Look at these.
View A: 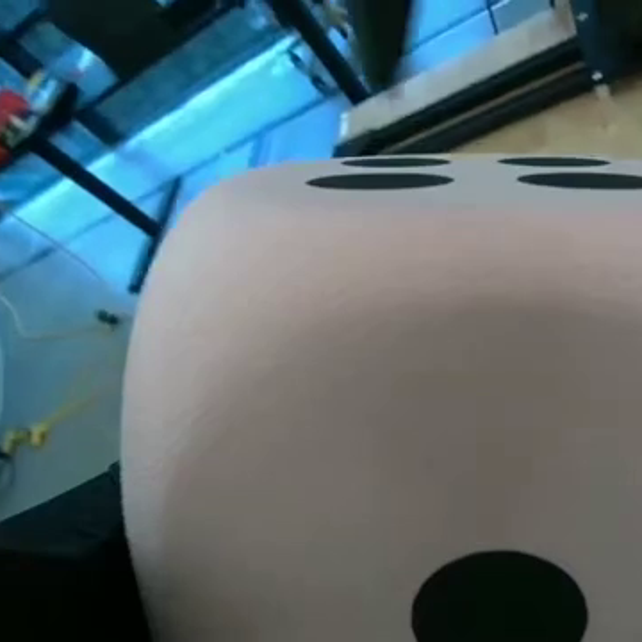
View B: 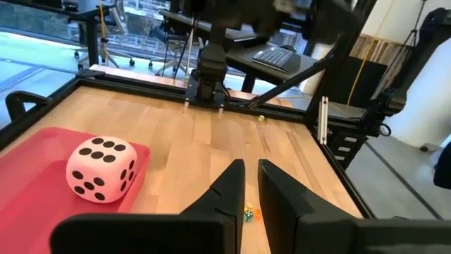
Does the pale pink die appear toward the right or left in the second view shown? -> left
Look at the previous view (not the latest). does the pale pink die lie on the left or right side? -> right
